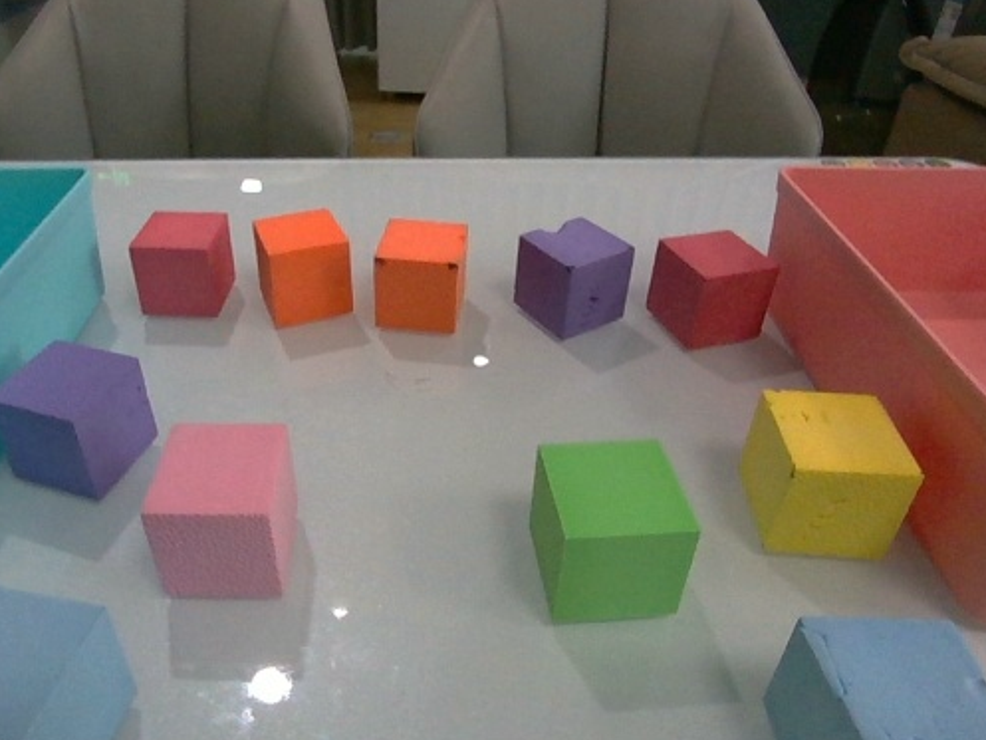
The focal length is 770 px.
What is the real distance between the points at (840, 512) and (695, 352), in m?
0.18
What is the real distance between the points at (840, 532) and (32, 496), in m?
0.43
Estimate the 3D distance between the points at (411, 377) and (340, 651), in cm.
21.7
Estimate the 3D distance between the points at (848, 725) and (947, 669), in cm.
4.9
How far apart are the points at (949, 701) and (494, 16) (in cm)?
87.8
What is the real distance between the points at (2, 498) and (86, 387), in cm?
8.2
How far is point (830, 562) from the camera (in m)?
0.40
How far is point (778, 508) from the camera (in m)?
0.39
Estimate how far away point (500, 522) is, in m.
0.43
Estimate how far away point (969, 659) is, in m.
0.29
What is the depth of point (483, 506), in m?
0.46
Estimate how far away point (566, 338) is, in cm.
56.4
